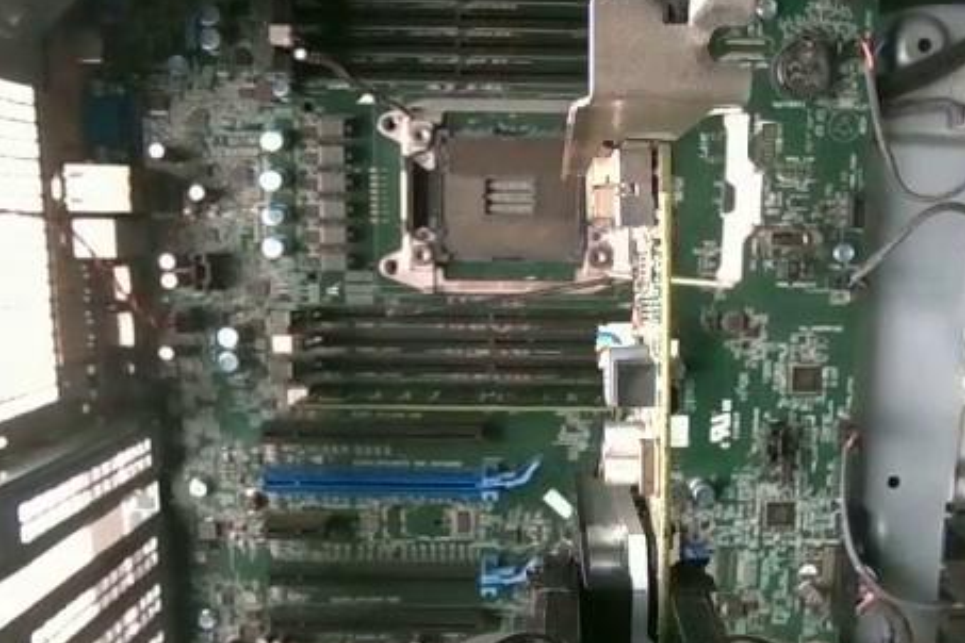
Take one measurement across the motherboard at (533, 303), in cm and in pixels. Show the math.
Physical size ≈ 27.9 cm
Opposite edges: (159, 347), (849, 266)
Size in pixels = √((849 − 159)² + (347 − 266)²) = 695 px
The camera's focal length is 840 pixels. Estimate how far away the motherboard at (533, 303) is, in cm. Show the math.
Distance from the camera = focal length × physical size ÷ size in pixels = 840 × 27.9 ÷ 695 = 33.7 cm
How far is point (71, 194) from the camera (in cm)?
30.2
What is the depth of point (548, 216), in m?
0.333
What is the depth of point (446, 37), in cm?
32.3
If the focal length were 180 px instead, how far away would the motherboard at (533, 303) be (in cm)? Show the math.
Distance from the camera = focal length × physical size ÷ size in pixels = 180 × 27.9 ÷ 695 = 7.2 cm
